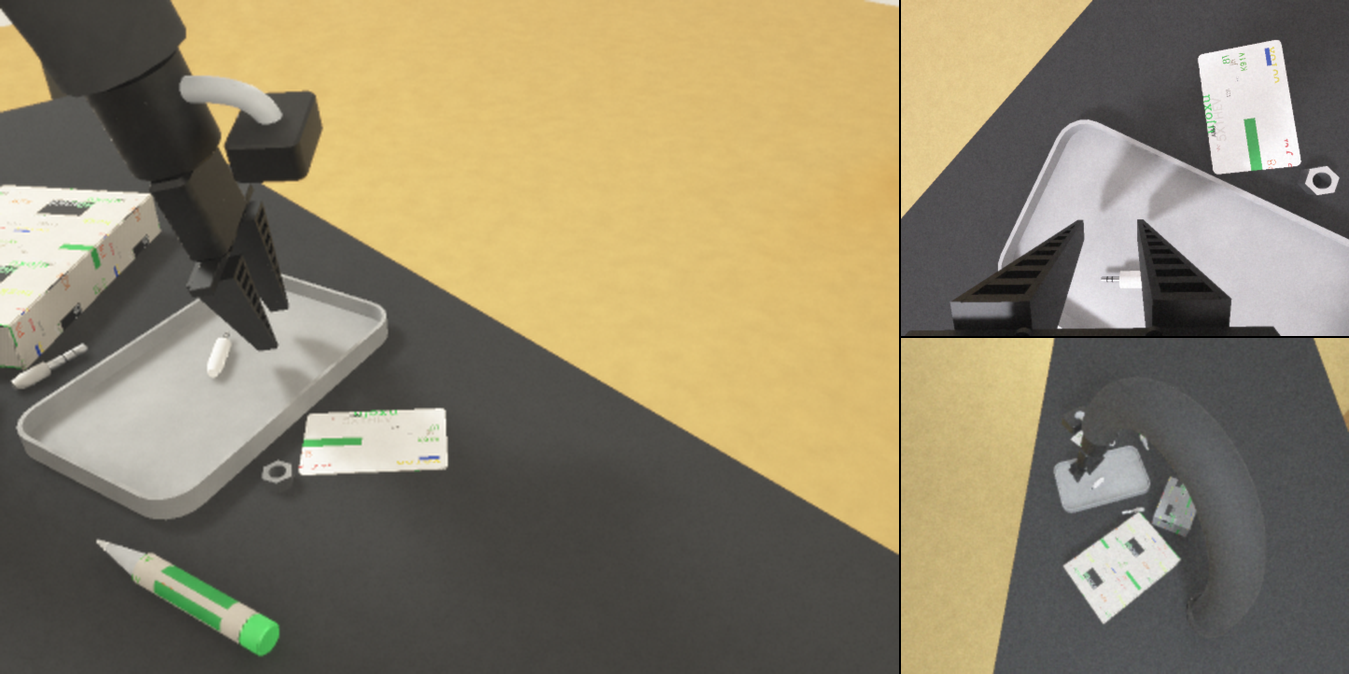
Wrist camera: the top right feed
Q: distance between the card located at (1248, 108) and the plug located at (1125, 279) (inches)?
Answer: 5.6
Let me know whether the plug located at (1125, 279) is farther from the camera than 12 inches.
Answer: no
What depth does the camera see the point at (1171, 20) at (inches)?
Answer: 6.2
